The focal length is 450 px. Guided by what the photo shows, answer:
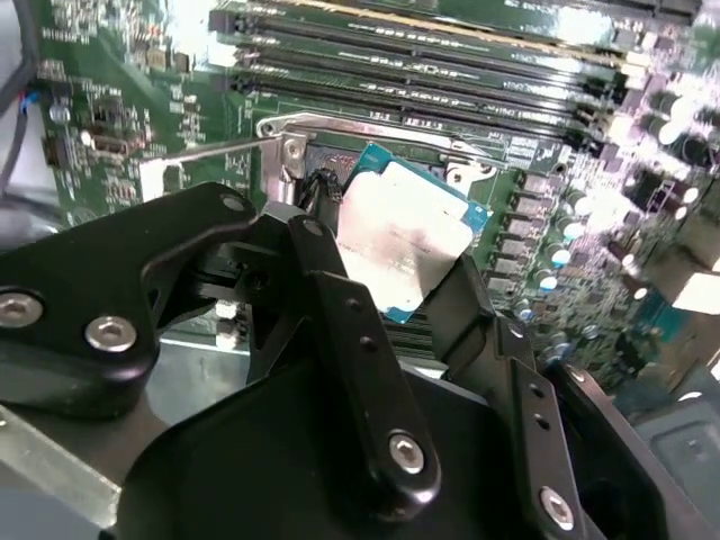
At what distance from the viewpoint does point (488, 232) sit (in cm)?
20.8

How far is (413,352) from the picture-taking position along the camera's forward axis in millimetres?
246

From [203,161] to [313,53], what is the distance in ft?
0.22

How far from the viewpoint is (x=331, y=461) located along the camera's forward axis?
64 mm

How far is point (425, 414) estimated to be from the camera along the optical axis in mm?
80

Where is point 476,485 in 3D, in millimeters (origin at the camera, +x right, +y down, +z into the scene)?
(19, 35, 71)

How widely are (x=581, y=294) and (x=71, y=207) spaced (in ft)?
0.83

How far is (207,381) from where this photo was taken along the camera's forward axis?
22.3cm

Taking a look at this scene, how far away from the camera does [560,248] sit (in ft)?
0.67

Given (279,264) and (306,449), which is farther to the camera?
(279,264)

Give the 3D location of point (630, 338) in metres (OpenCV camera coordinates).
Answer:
(0.142, 0.037, 0.231)

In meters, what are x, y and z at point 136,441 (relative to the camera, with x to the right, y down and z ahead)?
(-0.031, 0.024, 0.061)

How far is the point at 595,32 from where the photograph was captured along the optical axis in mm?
162

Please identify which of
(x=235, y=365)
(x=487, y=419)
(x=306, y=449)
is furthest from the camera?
(x=235, y=365)

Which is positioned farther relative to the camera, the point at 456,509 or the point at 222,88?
the point at 222,88

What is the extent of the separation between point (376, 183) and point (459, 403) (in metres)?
0.07

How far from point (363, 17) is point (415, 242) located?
0.286 ft

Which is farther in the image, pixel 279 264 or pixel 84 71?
pixel 84 71

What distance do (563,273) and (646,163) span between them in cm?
6.1

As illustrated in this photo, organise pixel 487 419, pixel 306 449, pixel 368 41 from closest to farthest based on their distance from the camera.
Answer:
pixel 306 449 < pixel 487 419 < pixel 368 41

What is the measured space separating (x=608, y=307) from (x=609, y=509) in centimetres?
16.4

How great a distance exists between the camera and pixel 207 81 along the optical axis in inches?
7.00

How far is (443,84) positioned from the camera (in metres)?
0.17
